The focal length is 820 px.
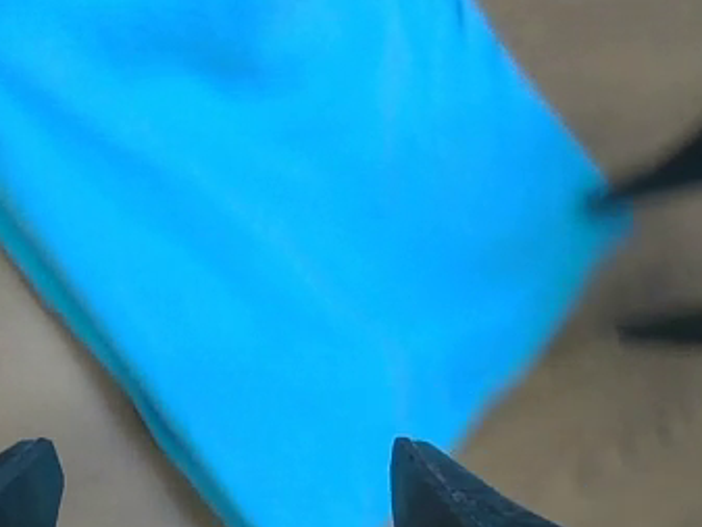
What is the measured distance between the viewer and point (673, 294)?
17.07 inches

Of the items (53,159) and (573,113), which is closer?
(53,159)

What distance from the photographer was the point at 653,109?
0.452 meters

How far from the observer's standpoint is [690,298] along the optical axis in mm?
441

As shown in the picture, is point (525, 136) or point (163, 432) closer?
point (163, 432)

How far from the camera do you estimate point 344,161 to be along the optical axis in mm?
323

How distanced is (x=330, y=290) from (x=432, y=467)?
0.159 meters

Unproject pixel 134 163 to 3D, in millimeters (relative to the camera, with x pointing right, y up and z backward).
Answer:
(-70, 32, -263)

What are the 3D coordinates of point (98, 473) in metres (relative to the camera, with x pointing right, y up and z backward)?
(-0.080, -0.066, -0.246)

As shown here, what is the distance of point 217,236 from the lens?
0.276 m

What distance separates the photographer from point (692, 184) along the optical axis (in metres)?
0.339

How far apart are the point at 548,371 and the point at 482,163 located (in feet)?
0.316

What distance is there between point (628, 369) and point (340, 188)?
0.178 metres

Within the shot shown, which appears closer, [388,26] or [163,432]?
[163,432]

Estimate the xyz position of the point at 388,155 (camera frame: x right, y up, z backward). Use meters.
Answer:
(0.014, 0.042, -0.337)

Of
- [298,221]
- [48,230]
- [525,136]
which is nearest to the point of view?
[48,230]

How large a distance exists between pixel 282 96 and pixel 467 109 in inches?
3.84

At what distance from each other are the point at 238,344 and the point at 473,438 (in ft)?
0.391

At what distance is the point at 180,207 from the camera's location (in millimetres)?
269

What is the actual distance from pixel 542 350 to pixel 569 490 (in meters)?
0.063

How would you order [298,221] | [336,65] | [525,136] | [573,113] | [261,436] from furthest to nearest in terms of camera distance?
[573,113] → [525,136] → [336,65] → [298,221] → [261,436]

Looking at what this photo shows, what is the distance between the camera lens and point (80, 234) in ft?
0.811

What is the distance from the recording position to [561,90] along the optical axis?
412 millimetres
